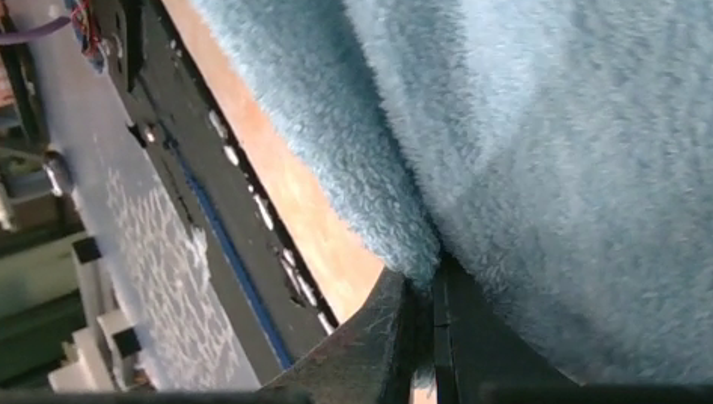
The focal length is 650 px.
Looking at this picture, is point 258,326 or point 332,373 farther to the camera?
point 258,326

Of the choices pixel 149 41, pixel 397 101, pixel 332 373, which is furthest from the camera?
pixel 149 41

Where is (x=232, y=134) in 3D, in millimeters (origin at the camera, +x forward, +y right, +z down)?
(290, -52, -29)

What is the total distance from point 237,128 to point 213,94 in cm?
2.4

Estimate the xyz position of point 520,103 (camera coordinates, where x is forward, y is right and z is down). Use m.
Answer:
(0.110, 0.028, -0.017)

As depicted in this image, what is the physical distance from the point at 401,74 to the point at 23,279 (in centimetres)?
466.2

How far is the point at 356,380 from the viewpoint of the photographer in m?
0.080

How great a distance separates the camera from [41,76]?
0.733m

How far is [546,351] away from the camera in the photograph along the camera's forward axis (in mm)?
125

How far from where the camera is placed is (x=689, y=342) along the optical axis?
0.321 feet

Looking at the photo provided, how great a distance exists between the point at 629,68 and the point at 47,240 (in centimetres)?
464.4

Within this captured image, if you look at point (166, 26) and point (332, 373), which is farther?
point (166, 26)

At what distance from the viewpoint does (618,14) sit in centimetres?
8.9

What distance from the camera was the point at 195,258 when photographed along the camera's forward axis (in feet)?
1.307

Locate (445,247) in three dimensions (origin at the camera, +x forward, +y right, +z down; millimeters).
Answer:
(137, 19, 10)

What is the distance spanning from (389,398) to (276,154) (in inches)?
7.45

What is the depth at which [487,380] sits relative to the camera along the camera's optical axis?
0.078m

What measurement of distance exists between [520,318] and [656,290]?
0.033m

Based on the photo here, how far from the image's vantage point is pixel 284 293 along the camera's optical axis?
0.983ft

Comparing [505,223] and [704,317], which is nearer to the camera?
[704,317]

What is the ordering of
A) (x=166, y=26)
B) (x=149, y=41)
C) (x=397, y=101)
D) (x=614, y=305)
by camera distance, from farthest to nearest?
(x=149, y=41), (x=166, y=26), (x=397, y=101), (x=614, y=305)

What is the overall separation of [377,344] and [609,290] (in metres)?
0.043

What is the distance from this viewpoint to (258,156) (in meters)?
0.272
